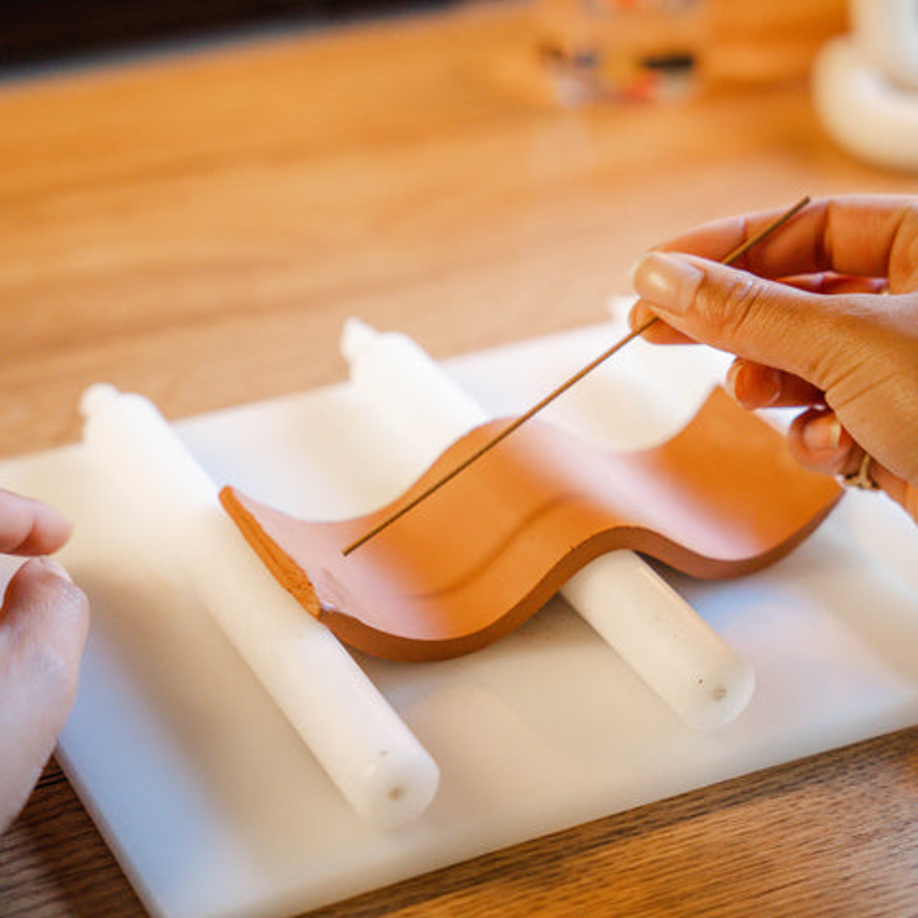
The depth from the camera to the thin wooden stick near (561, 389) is 55.3 cm.
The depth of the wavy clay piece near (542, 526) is 56.0 cm.
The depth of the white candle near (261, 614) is 53.8 cm.
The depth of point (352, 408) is 66.7 cm.
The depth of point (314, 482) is 63.0 cm.
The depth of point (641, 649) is 53.4 cm.
